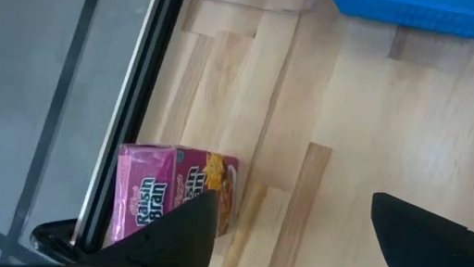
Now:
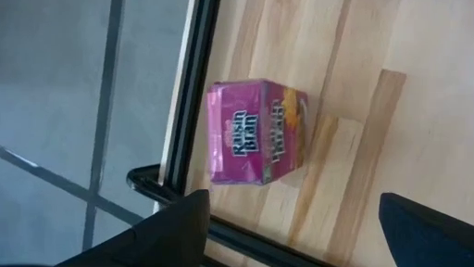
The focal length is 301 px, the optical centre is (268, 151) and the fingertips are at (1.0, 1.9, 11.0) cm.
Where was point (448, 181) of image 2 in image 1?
[370, 255]
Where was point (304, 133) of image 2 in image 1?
[231, 198]
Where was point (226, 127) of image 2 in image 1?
[132, 193]
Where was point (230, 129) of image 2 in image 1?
[136, 196]
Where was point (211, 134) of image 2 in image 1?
[117, 200]
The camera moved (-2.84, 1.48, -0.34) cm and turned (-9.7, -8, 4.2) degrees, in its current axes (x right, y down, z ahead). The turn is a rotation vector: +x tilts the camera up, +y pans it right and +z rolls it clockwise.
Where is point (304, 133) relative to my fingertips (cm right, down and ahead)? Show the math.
In image 1: (231, 198)
Lens distortion: small
Without the rotation = (231, 198) rotated by (9.7, 8, -4.2) degrees = (275, 147)
Disparity in x = 275 - 304 = -29 px
Pixels from centre = 275 - 268 = 7 px
Depth = (focal length * move right - pixels from centre * move ahead) / disparity = (301 * (-2.84) - 7 * (-0.34)) / (-29) = (-854.84 - (-2.38)) / (-29) = -852.46 / (-29) = 29.4 cm
Right of the camera = (x - centre x) * depth / focal length = (304 - 268) * 29.4 / 301 = 3.5 cm
Down from the camera = (y - centre y) * depth / focal length = (133 - 151) * 29.4 / 301 = -1.8 cm
From the fingertips = (right, down, depth) - fingertips = (3.5, -1.8, 29.4) - (1.0, 1.9, 11.0) = (2.5, -3.7, 18.4) cm
Between the fingers? no
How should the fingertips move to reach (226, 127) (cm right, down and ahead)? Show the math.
In image 1: (132, 193)
Lens distortion: small
Without the rotation = (132, 193) rotated by (9.7, 8, -4.2) degrees = (182, 149)
Disparity in x = 182 - 226 = -44 px
Pixels from centre = 182 - 268 = -86 px
Depth = (focal length * move right - pixels from centre * move ahead) / disparity = (301 * (-2.84) - (-86) * (-0.34)) / (-44) = (-854.84 - 29.24) / (-44) = -884.08 / (-44) = 20.1 cm
Right of the camera = (x - centre x) * depth / focal length = (226 - 268) * 20.1 / 301 = -2.8 cm
Down from the camera = (y - centre y) * depth / focal length = (127 - 151) * 20.1 / 301 = -1.6 cm
From the fingertips = (right, down, depth) - fingertips = (-2.8, -1.6, 20.1) - (1.0, 1.9, 11.0) = (-3.8, -3.5, 9.1) cm
Between the fingers? no
